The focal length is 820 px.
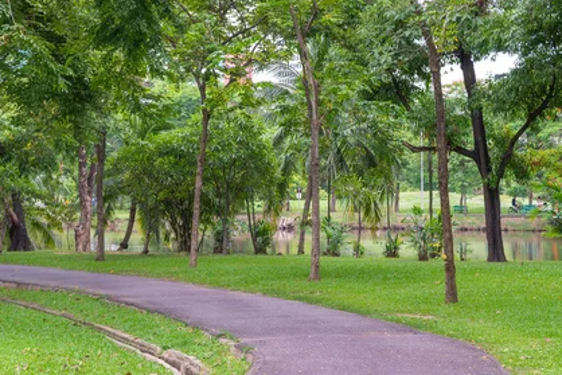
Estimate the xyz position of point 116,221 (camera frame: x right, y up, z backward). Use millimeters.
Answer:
(-12793, -2608, -63616)

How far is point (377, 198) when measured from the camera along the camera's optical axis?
37278 mm

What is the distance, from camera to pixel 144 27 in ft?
43.1

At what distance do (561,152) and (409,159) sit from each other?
33531mm

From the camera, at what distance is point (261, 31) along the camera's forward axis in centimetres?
2143

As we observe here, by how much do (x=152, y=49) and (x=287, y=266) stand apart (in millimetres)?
9577

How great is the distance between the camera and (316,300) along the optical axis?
1561 centimetres

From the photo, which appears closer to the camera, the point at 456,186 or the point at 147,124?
the point at 147,124

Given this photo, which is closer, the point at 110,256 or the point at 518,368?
the point at 518,368

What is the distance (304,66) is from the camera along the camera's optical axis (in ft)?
65.5

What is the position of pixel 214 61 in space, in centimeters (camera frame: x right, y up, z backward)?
(-161, 306, -1976)

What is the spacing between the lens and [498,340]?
10809 mm

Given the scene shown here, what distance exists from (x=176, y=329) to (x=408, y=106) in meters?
14.8

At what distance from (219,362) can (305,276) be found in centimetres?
1043

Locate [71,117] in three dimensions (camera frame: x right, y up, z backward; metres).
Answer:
(-5.04, 1.69, -19.73)

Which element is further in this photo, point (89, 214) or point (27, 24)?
point (89, 214)

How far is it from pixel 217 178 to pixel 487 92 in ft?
35.6

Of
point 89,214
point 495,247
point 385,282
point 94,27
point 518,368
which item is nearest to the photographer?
point 518,368

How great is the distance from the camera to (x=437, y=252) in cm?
2722

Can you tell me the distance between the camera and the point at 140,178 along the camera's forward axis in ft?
97.0

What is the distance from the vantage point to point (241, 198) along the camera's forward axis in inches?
1229

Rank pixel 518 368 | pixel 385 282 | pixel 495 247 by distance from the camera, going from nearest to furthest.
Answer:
1. pixel 518 368
2. pixel 385 282
3. pixel 495 247

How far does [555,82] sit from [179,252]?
16242mm
